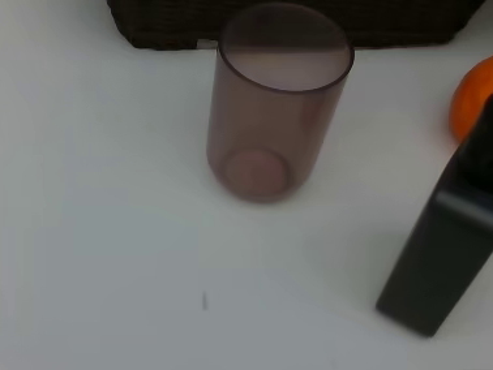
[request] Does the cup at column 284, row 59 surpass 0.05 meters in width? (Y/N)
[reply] Y.
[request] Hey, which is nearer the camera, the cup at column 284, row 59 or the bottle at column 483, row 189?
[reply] The bottle.
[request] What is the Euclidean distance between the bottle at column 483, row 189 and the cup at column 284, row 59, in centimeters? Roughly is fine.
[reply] 12 centimeters.
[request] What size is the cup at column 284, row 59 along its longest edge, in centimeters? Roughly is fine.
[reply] 11 centimeters.
